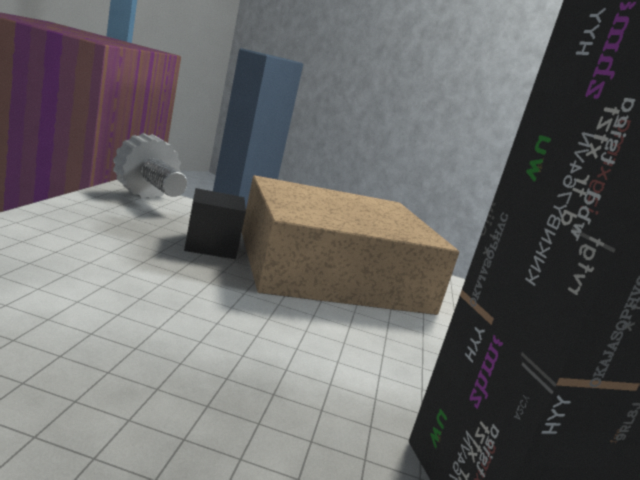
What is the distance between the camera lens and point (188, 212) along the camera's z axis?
0.421m

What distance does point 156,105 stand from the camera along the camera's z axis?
203.6cm

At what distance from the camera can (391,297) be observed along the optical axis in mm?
333

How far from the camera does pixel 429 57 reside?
2.817m

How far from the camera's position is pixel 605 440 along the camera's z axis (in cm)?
16.0

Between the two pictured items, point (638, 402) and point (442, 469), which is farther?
point (442, 469)

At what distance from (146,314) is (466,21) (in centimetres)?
276.6

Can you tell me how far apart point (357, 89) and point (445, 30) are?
0.619 meters

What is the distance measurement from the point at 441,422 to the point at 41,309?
178 mm

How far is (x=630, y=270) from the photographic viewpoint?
138mm

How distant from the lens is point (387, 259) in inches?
12.71

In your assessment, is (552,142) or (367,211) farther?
(367,211)

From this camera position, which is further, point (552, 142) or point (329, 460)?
point (329, 460)

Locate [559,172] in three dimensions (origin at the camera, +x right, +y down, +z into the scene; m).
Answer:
(0.069, -0.019, 0.156)

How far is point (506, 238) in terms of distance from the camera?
174mm

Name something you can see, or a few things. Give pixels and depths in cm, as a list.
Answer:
- bolt (149, 167): 40.9 cm
- block (215, 224): 34.2 cm

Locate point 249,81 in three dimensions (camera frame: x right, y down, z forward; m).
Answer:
(-0.184, -0.413, 1.410)

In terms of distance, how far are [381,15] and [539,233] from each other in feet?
10.262
